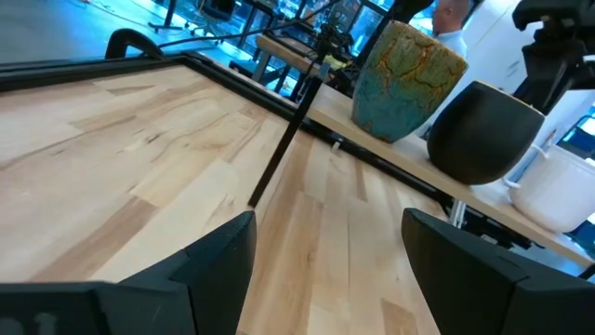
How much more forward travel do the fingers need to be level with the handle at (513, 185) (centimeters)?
26.5 cm
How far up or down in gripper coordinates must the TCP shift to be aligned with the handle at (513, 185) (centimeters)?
9.7 cm down
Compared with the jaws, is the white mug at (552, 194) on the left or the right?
right
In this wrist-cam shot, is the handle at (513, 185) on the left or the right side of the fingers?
right
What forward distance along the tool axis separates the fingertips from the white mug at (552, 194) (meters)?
0.236 m
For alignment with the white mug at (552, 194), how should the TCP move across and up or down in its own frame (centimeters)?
29.7 cm to the right, then 9.7 cm down
